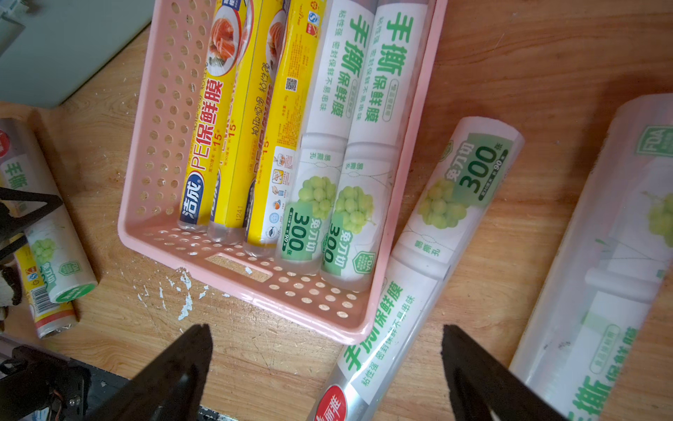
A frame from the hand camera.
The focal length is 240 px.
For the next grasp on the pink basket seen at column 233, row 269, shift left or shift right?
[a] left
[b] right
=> [a] left
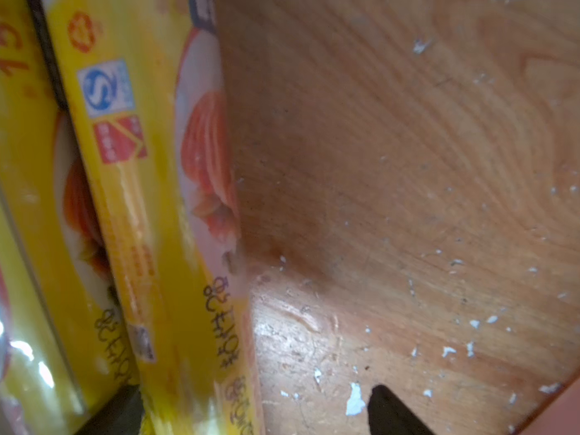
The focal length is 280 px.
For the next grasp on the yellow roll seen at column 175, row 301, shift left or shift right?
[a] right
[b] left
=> [b] left
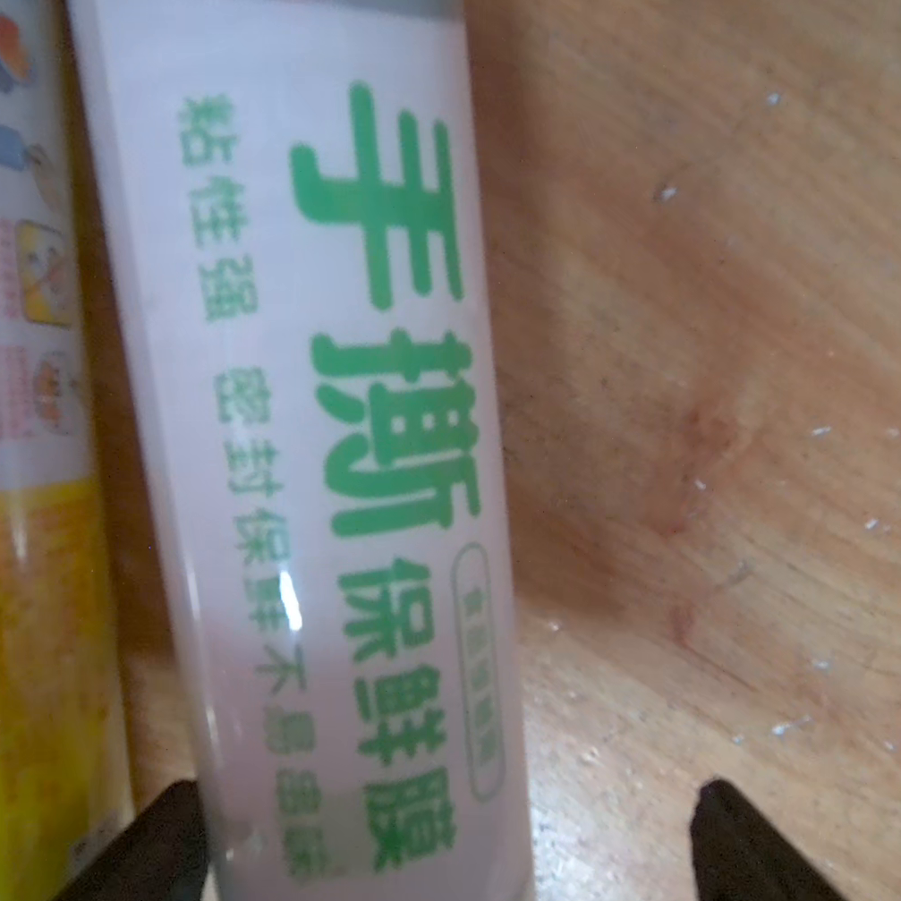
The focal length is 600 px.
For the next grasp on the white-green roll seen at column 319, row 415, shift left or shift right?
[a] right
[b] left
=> [b] left
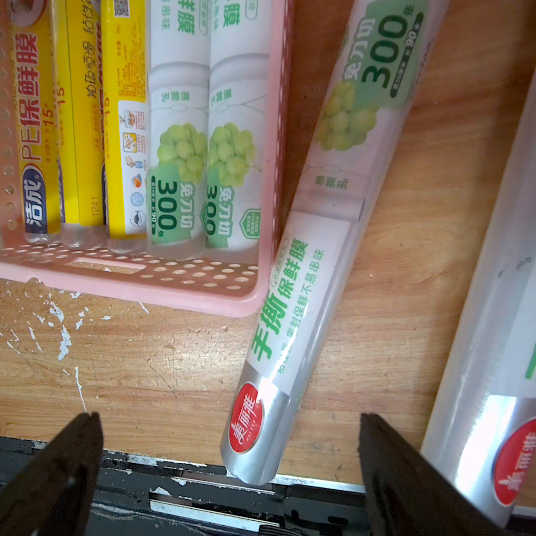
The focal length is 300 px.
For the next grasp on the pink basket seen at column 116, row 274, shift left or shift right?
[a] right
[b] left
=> [b] left
